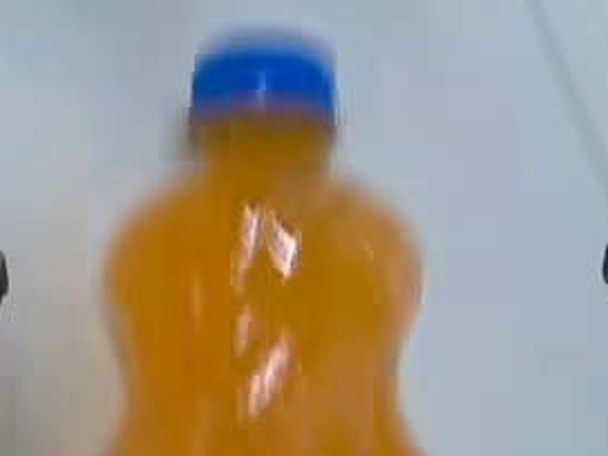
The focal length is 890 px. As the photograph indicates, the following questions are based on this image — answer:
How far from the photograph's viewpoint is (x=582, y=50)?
0.271m

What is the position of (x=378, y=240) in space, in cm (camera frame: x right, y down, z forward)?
(1.3, 0.2, 16.0)

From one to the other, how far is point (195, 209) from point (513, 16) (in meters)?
0.144

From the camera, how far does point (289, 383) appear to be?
139mm

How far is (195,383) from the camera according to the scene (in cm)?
13.6

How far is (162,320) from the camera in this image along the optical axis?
14.3 centimetres

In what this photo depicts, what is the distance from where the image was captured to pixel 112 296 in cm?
15.3

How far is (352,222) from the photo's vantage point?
0.157 metres

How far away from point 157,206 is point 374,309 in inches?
1.65

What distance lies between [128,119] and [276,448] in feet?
0.254

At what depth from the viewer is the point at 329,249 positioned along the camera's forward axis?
15.2cm

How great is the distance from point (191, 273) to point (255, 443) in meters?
0.030

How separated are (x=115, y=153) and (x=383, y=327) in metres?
0.063

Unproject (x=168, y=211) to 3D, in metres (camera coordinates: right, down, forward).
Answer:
(-0.023, -0.003, 0.152)

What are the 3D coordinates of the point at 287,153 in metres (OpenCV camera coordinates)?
(-0.003, -0.013, 0.155)

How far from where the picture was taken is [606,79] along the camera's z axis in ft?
0.899

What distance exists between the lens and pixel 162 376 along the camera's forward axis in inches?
5.47
